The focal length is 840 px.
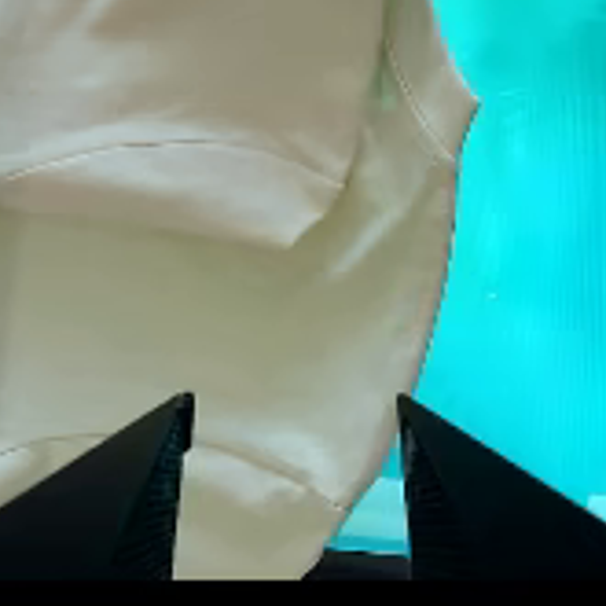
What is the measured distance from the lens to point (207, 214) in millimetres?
422

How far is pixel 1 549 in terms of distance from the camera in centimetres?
10.1

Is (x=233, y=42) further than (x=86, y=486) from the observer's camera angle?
Yes

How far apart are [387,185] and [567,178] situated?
79mm

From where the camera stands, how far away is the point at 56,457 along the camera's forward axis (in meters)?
0.457

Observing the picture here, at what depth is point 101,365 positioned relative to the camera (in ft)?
1.456

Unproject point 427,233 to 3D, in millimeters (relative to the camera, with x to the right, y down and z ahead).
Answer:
(58, -32, 394)

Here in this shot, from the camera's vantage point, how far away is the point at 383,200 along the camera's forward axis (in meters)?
0.398

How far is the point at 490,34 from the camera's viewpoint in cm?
37.3

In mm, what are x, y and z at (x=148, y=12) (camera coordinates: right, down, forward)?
(-78, -146, 423)

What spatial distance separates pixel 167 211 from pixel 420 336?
143 mm

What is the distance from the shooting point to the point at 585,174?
1.210 feet

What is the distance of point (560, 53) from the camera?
14.40 inches

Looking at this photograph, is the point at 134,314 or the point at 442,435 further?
the point at 134,314

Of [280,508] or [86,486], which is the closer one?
[86,486]

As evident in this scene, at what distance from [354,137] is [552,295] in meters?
0.116

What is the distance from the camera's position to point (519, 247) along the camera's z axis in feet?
1.249

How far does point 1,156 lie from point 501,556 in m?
0.405

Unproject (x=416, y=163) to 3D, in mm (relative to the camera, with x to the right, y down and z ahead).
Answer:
(52, -64, 391)

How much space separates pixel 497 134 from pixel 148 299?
0.190 metres

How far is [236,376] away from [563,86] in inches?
8.02
